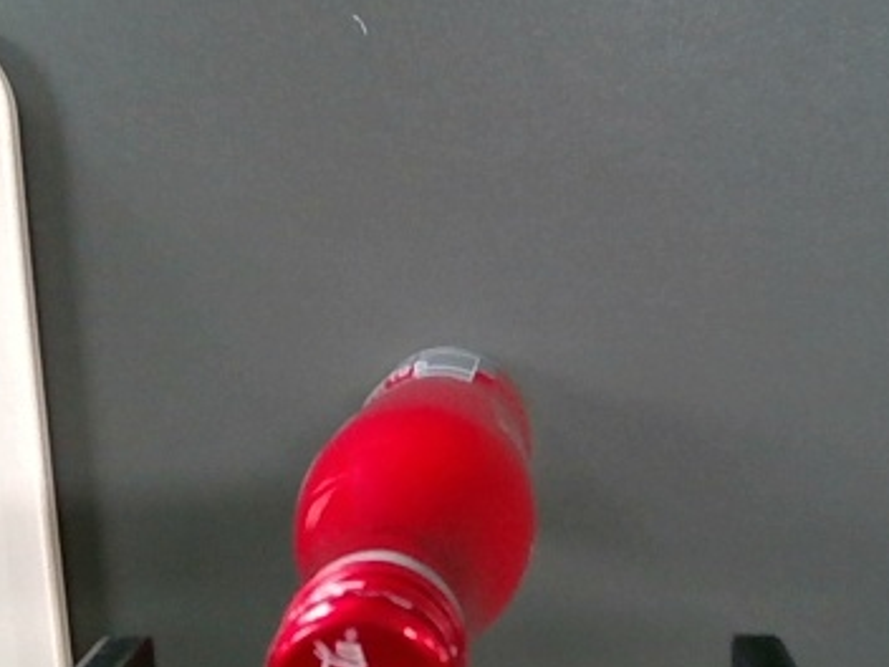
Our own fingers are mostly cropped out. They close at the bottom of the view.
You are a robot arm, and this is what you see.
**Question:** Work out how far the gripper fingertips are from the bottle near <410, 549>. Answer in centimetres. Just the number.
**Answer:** 1.7

